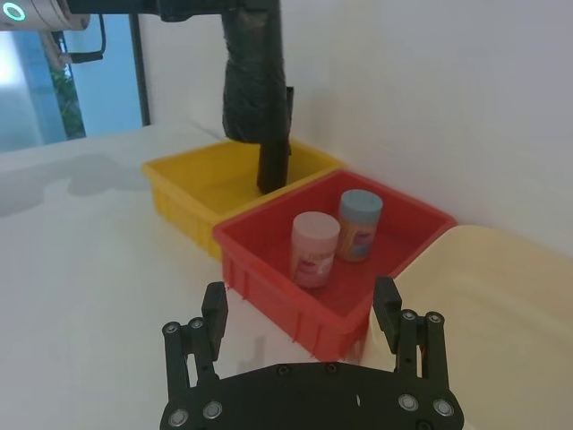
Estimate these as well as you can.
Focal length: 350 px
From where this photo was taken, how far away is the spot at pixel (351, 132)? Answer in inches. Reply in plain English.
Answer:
The spot at pixel (351, 132) appears at a camera distance of 20.0 in.
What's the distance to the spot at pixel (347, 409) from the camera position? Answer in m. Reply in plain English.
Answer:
Looking through the camera, the spot at pixel (347, 409) is about 0.099 m away.
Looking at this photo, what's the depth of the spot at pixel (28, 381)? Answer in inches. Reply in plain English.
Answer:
The estimated depth of the spot at pixel (28, 381) from the camera is 11.8 in.
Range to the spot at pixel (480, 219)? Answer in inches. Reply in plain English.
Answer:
The depth of the spot at pixel (480, 219) is 16.6 in.
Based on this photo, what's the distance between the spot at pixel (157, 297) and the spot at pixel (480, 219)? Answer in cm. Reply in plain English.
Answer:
The real-world distance between the spot at pixel (157, 297) and the spot at pixel (480, 219) is approximately 38.4 cm.
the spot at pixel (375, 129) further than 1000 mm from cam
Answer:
no
